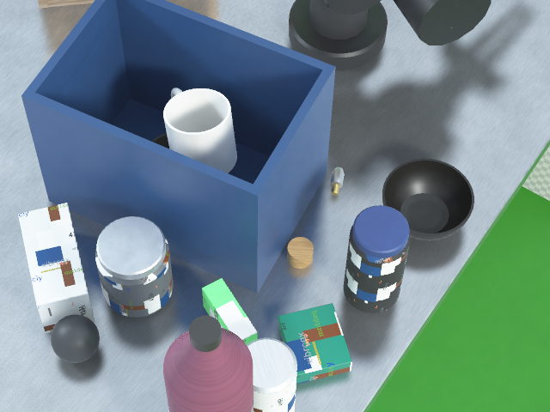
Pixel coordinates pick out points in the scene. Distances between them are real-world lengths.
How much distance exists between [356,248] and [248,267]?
14.4 cm

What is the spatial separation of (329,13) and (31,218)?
486 mm

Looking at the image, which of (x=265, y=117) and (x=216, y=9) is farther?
(x=216, y=9)

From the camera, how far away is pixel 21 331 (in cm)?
147.9

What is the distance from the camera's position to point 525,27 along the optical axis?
1748mm

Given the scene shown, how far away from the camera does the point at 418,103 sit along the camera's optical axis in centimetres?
167.3

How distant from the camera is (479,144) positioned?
5.371 feet

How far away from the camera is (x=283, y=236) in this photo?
1.519m

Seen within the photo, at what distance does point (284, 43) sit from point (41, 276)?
0.512 meters

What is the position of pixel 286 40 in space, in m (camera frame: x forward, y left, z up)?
(1.730, -0.016, 0.232)

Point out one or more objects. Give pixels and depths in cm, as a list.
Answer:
- jar (376,258): 139.0 cm
- bottle (209,370): 115.8 cm

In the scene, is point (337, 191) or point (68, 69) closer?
point (68, 69)

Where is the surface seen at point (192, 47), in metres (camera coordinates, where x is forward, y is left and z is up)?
(1.506, 0.100, 0.194)

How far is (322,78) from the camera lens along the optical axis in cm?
141.4

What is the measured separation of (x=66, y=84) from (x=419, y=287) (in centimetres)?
49.5

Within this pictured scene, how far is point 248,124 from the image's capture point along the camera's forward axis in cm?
158.3

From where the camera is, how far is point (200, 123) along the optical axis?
1518 mm

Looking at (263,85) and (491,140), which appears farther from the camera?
(491,140)
